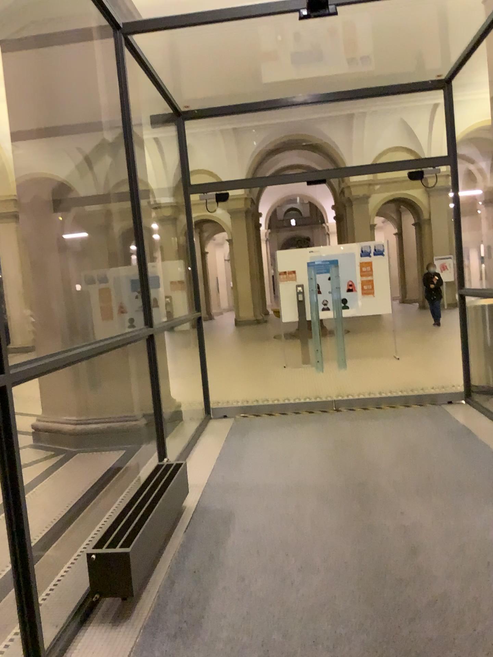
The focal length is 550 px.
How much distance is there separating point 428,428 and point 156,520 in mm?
2601

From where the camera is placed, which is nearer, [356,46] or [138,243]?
[138,243]

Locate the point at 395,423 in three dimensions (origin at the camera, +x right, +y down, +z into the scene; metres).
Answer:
(1.34, 0.91, 4.89)

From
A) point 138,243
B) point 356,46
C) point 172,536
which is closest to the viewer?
point 172,536

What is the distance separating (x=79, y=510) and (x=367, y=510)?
64.1 inches

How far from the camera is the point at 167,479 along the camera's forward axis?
3.28 metres

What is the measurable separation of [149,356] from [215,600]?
5.73 feet

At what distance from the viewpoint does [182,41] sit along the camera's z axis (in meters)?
4.03

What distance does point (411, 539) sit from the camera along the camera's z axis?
282 cm

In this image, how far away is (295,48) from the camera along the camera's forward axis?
4.33 m

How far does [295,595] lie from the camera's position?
94.4 inches

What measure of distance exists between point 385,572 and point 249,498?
1.19m

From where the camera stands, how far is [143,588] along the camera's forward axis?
258cm

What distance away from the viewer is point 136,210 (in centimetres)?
387

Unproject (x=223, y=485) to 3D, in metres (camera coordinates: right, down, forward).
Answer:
(-0.15, 1.13, 3.79)

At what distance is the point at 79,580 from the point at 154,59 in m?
3.63

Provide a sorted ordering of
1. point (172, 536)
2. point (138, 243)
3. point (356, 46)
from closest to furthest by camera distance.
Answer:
1. point (172, 536)
2. point (138, 243)
3. point (356, 46)

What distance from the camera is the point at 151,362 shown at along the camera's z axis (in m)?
3.79

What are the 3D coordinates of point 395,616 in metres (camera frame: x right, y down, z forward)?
(0.60, 1.18, 2.20)

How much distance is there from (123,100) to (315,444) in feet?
9.93

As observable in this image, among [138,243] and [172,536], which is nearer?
[172,536]

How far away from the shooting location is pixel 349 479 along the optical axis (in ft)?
12.2
